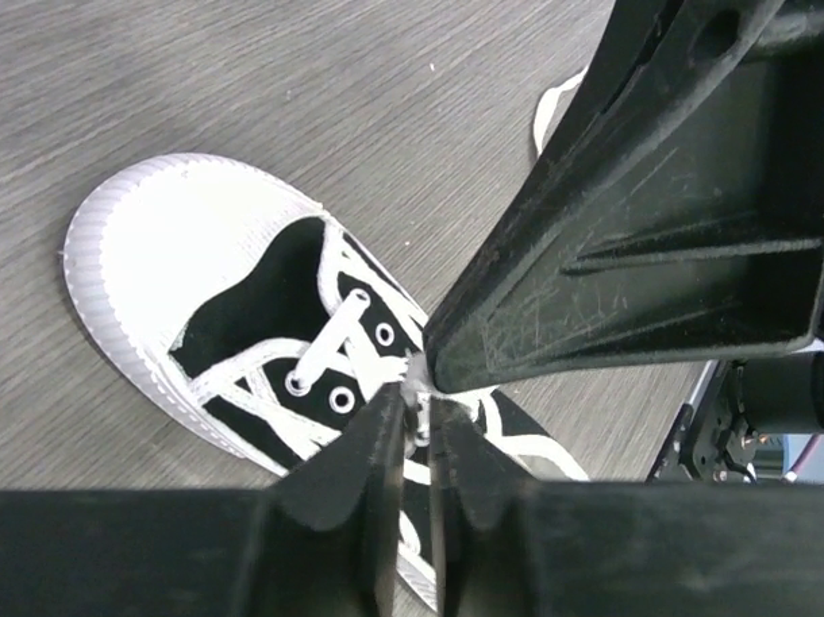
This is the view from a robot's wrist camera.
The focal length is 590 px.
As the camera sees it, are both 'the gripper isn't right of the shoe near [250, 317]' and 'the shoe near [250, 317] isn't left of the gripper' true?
no
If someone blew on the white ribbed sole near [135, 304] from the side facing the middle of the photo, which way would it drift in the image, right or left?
left
